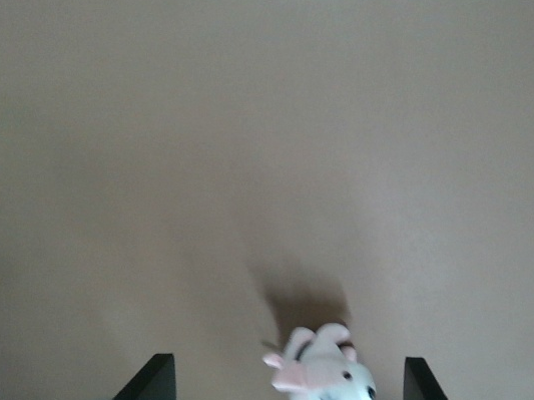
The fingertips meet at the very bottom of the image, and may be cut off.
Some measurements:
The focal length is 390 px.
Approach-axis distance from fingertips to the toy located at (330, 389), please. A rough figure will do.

Estimated 12 inches.

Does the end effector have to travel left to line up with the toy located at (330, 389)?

nope

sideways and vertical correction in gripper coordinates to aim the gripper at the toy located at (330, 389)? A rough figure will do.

It's 1 inch to the right and 6 inches down in the gripper's frame.

